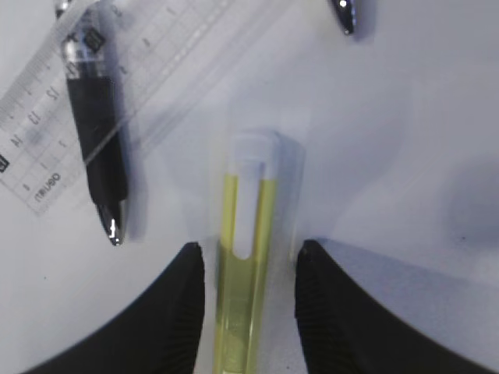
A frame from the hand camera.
### Find the distance between the pen at (97, 140) and the camera. A rough figure will do.
11 centimetres

### Before approaching the knife at (248, 209), how far must I move horizontally and vertically to be lined up? A rough figure will do.
right: 0 centimetres, up: 2 centimetres

### Operator question: is the ruler at (148, 69) to the gripper's left in this view? True or false?
true

